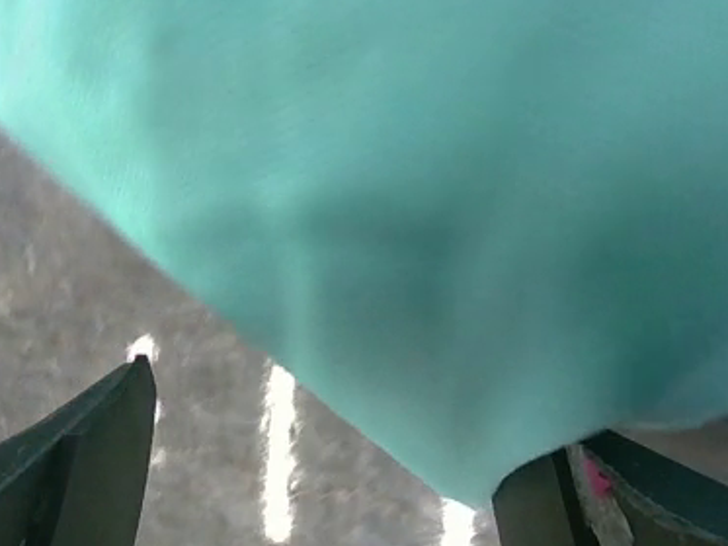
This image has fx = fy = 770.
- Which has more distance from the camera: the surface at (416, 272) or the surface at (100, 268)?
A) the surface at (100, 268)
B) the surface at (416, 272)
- A
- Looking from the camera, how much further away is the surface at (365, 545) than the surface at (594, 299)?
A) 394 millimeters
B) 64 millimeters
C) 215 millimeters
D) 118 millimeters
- B
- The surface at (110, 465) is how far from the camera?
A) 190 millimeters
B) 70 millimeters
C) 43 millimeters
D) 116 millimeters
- D
